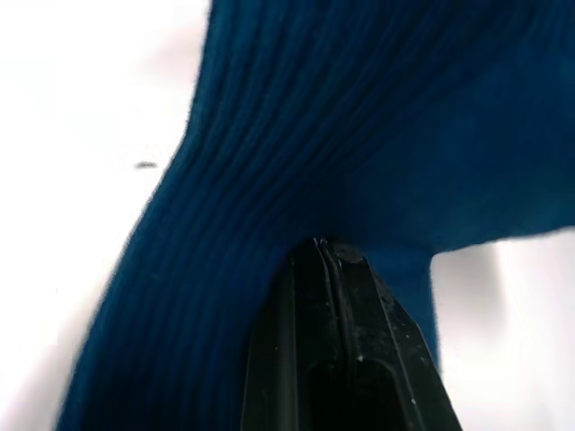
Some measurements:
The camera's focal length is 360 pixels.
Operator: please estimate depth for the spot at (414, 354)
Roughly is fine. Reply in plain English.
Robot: The range from the camera to the spot at (414, 354) is 2 in.
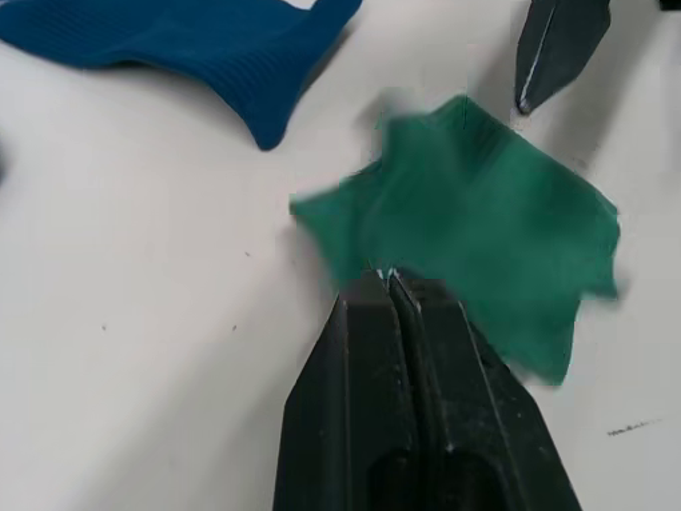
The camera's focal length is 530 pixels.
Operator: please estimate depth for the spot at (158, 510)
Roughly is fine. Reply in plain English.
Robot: The range from the camera to the spot at (158, 510) is 6 in.
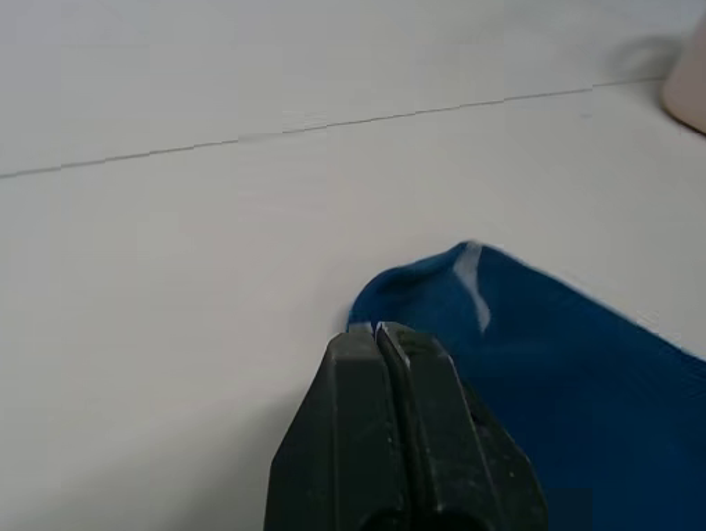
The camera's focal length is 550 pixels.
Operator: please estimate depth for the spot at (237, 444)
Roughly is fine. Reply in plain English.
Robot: The range from the camera to the spot at (237, 444) is 5 in.
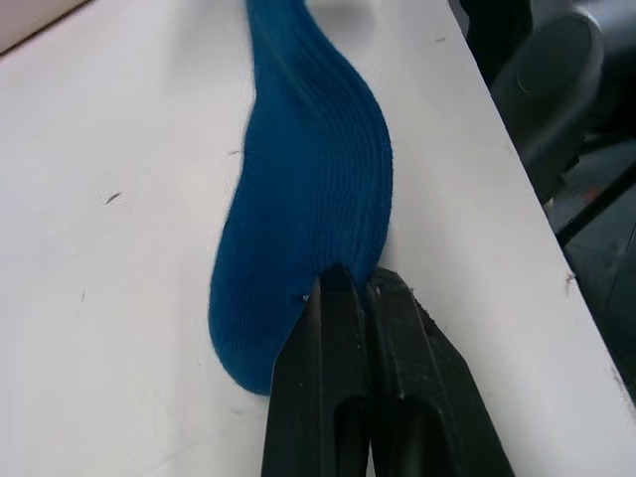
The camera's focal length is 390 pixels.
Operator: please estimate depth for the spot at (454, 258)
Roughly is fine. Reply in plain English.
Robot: The range from the camera to the spot at (454, 258) is 4 in.
